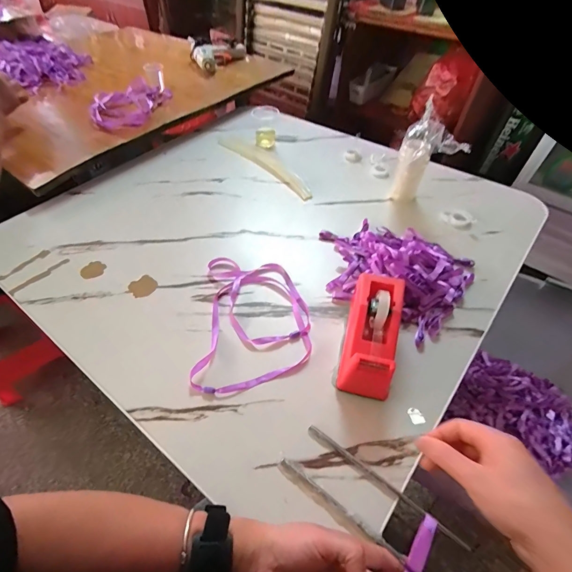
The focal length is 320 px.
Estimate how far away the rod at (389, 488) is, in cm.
33.5
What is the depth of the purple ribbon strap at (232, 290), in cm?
45.7
